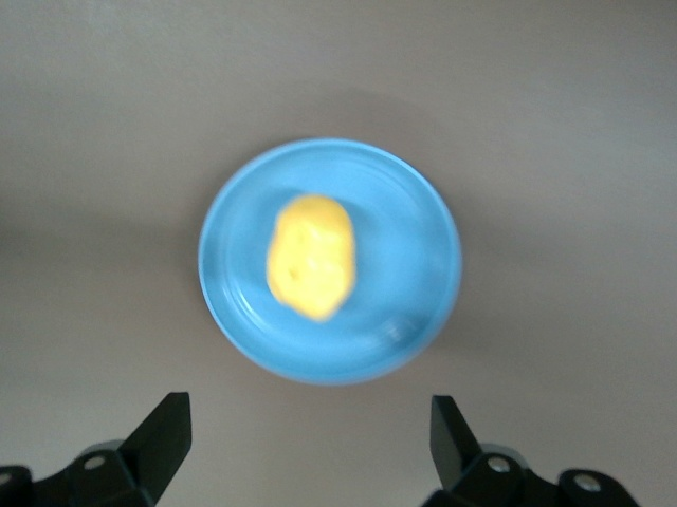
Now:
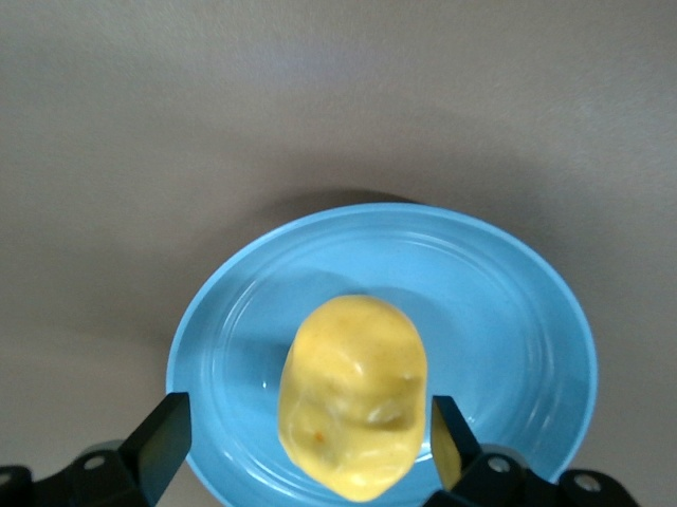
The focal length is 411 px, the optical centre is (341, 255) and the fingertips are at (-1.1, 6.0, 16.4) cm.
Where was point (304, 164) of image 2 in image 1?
[279, 119]
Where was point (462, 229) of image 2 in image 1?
[373, 158]
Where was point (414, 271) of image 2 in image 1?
[347, 187]
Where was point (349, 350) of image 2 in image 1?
[308, 219]
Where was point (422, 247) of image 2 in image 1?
[351, 171]
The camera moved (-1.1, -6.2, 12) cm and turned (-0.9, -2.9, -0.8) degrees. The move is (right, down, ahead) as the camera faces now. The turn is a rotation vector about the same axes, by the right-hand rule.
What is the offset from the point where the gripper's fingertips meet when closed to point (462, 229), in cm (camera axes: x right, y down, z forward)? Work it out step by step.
Same point in image 1: (373, 158)
Lens distortion: small
Corrected for the turn = (373, 158) rotated by (0.9, 2.9, 0.8) degrees = (396, 151)
Disparity in y = 151 - 229 = -78 px
Pixels from centre = 151 - 255 = -104 px
Depth = (focal length · move down - pixels from centre · move ahead) / disparity = (411 · (-6.2) - (-104) · 12) / (-78) = (-2548.2 - (-1248)) / (-78) = -1300.2 / (-78) = 16.7 cm
Right of the camera = (x - centre x) · depth / focal length = (462 - 341) · 16.7 / 411 = 4.9 cm
Down from the camera = (y - centre y) · depth / focal length = (229 - 255) · 16.7 / 411 = -1.1 cm
From the fingertips = (right, down, depth) - fingertips = (4.9, -1.1, 16.7) - (-1.1, 6.0, 16.4) = (6.0, -7.1, 0.3) cm
If I closed now, would that point be between the fingertips? no
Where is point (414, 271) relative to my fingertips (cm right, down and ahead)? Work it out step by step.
Same point in image 1: (347, 187)
Lens distortion: small
Corrected for the turn = (347, 187) rotated by (0.9, 2.9, 0.8) degrees = (369, 180)
Disparity in y = 180 - 271 = -91 px
Pixels from centre = 180 - 255 = -75 px
Depth = (focal length · move down - pixels from centre · move ahead) / disparity = (411 · (-6.2) - (-75) · 12) / (-91) = (-2548.2 - (-900)) / (-91) = -1648.2 / (-91) = 18.1 cm
Right of the camera = (x - centre x) · depth / focal length = (414 - 341) · 18.1 / 411 = 3.2 cm
Down from the camera = (y - centre y) · depth / focal length = (271 - 255) · 18.1 / 411 = 0.7 cm
From the fingertips = (right, down, depth) - fingertips = (3.2, 0.7, 18.1) - (-1.1, 6.0, 16.4) = (4.3, -5.3, 1.7) cm
If I closed now, would that point be between the fingertips? no
